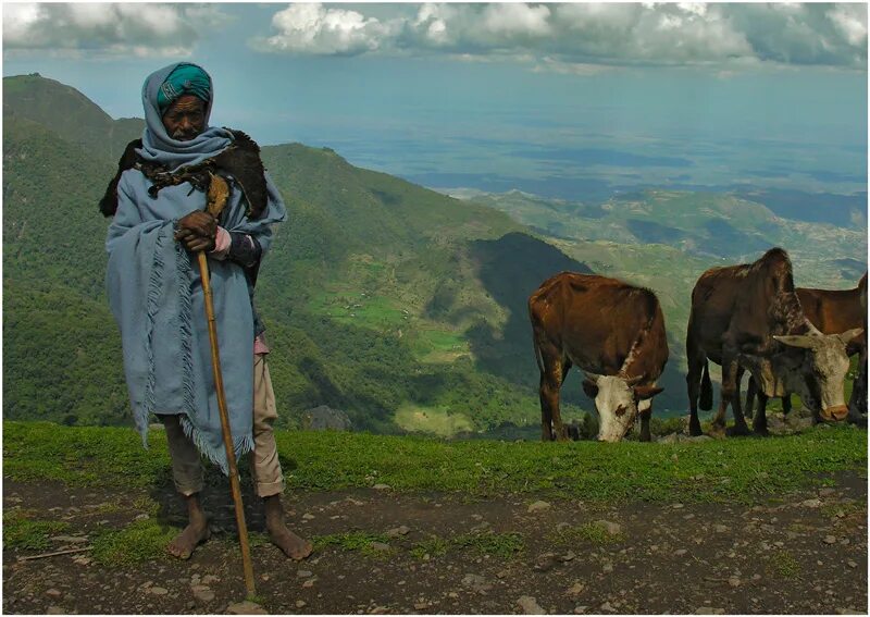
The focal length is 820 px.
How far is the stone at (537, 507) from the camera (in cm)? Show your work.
Opposite edges: (527, 509), (550, 505)
True size ~ 22.6 cm
Size in pixels = sqrt((550 - 527)**2 + (509 - 505)**2) = 23 px
Depth = focal length * true size / size in pixels = 820 * 22.6 / 23 = 805.7 cm
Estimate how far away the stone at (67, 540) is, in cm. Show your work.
Opposite edges: (51, 539), (87, 540)
True size ~ 30.2 cm
Size in pixels = sqrt((87 - 51)**2 + (540 - 539)**2) = 36 px
Depth = focal length * true size / size in pixels = 820 * 30.2 / 36 = 687.9 cm
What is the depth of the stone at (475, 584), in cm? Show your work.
Opposite edges: (461, 579), (491, 587)
True size ~ 22.6 cm
Size in pixels = sqrt((491 - 461)**2 + (587 - 579)**2) = 31 px
Depth = focal length * true size / size in pixels = 820 * 22.6 / 31 = 597.8 cm
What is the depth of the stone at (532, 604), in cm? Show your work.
Opposite edges: (516, 601), (547, 613)
True size ~ 22.6 cm
Size in pixels = sqrt((547 - 516)**2 + (613 - 601)**2) = 33 px
Depth = focal length * true size / size in pixels = 820 * 22.6 / 33 = 561.6 cm
